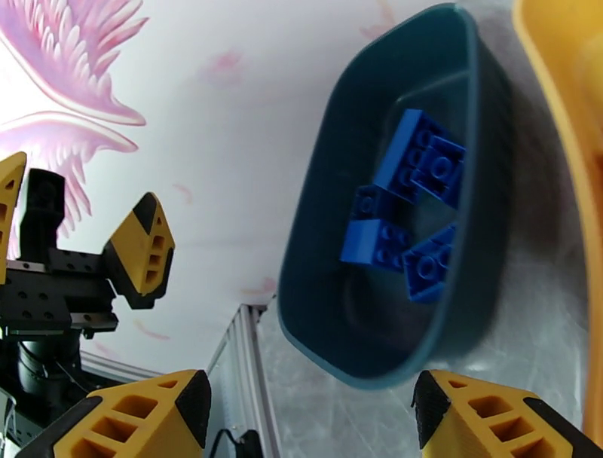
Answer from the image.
The gap between the jaw tips and the teal dish at [301, 248] is about 168 mm.
